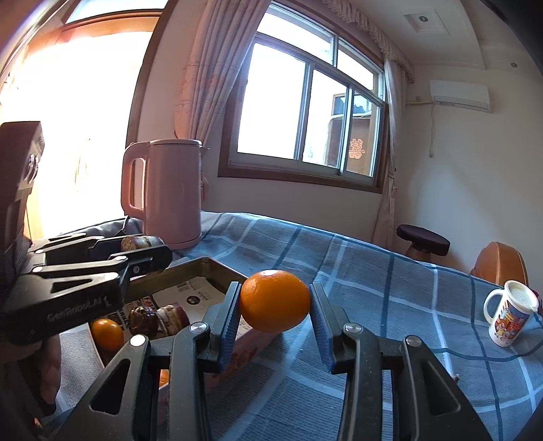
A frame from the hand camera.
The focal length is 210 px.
Q1. What's the range from the camera to the tray at (200, 265)?
1. 29 centimetres
2. 18 centimetres
3. 12 centimetres
A1. 1

Q2. What's the range from the camera to point (359, 129)?
1. 181 centimetres
2. 122 centimetres
A2. 1

Q3. What's the range from the camera to point (231, 155)?
1. 117 centimetres
2. 79 centimetres
A3. 1

